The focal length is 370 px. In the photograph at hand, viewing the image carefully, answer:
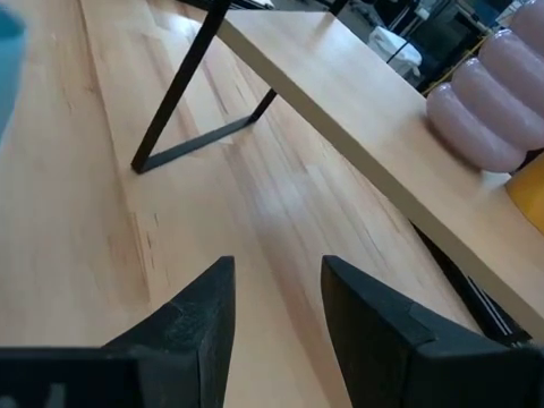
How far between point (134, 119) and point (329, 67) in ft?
0.613

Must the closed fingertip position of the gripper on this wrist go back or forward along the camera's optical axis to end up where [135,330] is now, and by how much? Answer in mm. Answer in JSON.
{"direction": "back", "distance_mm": 48}

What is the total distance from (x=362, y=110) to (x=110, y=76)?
0.255 metres

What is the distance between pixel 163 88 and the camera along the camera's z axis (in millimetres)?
395

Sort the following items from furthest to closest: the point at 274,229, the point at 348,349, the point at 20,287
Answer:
the point at 274,229, the point at 20,287, the point at 348,349

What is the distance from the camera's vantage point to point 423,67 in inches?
118.76

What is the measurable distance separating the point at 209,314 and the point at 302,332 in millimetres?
243

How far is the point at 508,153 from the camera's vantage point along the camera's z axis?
0.281 metres

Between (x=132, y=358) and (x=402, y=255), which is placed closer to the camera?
(x=132, y=358)

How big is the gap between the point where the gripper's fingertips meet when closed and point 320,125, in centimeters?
12.6

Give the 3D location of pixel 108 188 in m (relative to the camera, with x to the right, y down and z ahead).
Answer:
(-0.126, -0.012, 0.274)

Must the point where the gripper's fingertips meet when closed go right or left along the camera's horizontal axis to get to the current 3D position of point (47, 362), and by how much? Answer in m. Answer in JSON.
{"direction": "left", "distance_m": 0.024}

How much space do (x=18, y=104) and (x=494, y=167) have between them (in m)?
0.371

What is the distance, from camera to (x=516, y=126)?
267 mm

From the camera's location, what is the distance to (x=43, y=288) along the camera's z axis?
0.206 metres

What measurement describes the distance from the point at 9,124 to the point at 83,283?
140 mm

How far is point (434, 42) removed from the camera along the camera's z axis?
2.933 m

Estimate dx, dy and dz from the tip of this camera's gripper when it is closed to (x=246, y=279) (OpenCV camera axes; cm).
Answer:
(-2.4, 4.2, 18.7)

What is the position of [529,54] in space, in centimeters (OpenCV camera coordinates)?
(16.8, -9.8, 25.1)

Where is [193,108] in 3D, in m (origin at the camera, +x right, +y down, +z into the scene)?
(-0.088, -0.106, 0.402)

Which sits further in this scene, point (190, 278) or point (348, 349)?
point (190, 278)

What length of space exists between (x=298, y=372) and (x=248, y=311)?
0.187 ft

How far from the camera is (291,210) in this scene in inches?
15.22

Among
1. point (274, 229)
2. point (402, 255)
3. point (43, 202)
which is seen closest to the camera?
point (43, 202)

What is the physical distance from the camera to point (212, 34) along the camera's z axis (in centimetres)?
21.8

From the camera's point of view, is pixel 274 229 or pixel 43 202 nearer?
pixel 43 202

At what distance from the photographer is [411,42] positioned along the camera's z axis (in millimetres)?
3074
